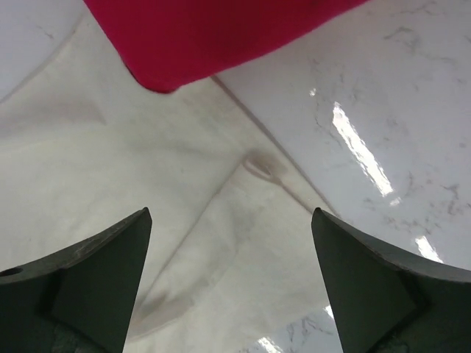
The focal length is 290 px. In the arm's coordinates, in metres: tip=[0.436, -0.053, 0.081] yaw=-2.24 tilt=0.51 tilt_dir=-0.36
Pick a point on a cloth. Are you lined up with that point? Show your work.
Cloth: at (172, 43)
Spot straight below the gripper: (246, 170)
Error right in the image ≈ -0.029 m
Error up in the image ≈ 0.084 m
Image right, in the arm's axes = (cos(yaw), sin(yaw)) = (cos(-2.24), sin(-2.24)) = (-0.620, -0.784)
Image up, in the arm's axes = (-sin(yaw), cos(yaw)) = (0.784, -0.620)
Move = error right * image right + error up * image up = -0.029 * (-0.620, -0.784) + 0.084 * (0.784, -0.620) = (0.084, -0.029) m
New position = tip + move = (0.436, -0.053) + (0.084, -0.029) = (0.520, -0.082) m
Distance to move = sqrt(0.084^2 + (-0.029)^2) = 0.089 m
Lined up (within 0.02 m)? 0.089 >= 0.02, so no
